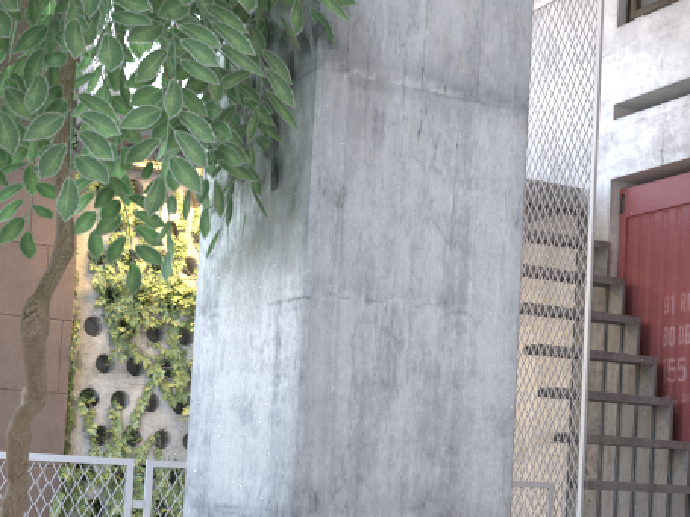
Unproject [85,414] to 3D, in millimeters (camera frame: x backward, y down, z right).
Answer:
(-9121, 1081, -1796)

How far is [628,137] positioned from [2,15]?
27.6 feet

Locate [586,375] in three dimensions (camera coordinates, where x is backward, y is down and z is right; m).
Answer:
(-8.21, 0.72, 1.49)

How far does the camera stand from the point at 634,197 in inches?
385

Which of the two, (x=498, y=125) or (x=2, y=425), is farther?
(x=2, y=425)

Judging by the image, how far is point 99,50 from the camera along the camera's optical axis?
6.05ft

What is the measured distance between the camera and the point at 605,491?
9.44 metres

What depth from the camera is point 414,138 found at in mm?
2223

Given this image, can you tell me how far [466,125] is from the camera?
7.46 feet

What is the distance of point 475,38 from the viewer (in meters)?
2.30

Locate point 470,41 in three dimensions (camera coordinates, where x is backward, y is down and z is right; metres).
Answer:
(-2.30, -0.36, 0.21)

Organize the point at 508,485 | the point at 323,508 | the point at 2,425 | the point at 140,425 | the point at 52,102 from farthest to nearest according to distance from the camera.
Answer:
the point at 140,425 → the point at 2,425 → the point at 508,485 → the point at 323,508 → the point at 52,102

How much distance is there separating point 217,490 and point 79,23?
0.89m

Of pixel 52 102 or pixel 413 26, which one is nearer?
pixel 52 102

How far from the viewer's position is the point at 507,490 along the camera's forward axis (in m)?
2.22

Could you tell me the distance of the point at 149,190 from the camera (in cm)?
189

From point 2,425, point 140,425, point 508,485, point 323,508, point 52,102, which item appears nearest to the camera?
point 52,102

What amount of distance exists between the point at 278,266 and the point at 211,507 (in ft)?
1.55

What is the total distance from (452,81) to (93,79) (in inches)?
29.6

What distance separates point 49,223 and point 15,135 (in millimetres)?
7450

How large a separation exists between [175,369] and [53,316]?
38.5 inches

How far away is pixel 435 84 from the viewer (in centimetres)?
225

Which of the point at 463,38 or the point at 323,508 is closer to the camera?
the point at 323,508
